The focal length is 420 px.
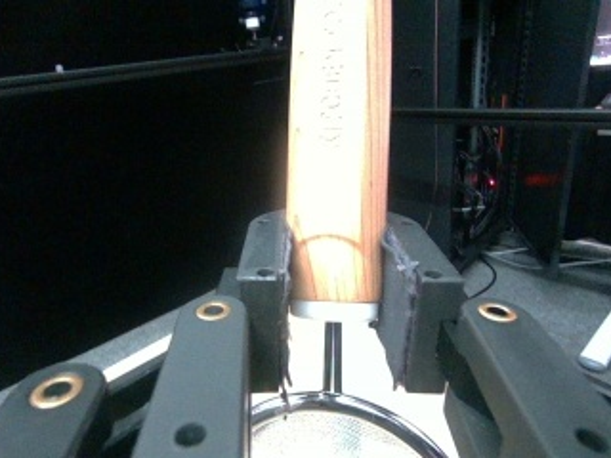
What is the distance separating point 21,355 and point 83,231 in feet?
1.258

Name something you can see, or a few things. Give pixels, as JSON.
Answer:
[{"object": "small mesh strainer", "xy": [338, 144]}]

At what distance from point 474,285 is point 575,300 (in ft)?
1.073

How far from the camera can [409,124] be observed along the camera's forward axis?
1.521 meters

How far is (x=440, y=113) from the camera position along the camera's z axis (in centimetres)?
111.2

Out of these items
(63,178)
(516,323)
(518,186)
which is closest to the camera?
(516,323)

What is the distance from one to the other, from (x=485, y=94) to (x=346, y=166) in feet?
5.484

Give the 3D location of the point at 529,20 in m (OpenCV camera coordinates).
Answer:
(0.785, -0.734, 1.474)

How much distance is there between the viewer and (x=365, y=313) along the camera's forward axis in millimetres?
97

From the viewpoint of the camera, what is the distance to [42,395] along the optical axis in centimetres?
5.4

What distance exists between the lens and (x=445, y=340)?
0.249ft

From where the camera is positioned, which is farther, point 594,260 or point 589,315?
point 594,260

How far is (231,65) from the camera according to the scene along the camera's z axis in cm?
131.2

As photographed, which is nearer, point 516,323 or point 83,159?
point 516,323

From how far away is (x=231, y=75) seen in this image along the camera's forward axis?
1.368 meters

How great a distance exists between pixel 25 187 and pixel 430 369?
1.229m

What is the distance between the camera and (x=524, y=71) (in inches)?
60.65

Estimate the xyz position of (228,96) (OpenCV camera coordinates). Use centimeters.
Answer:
(-25.9, -44.3, 137.4)
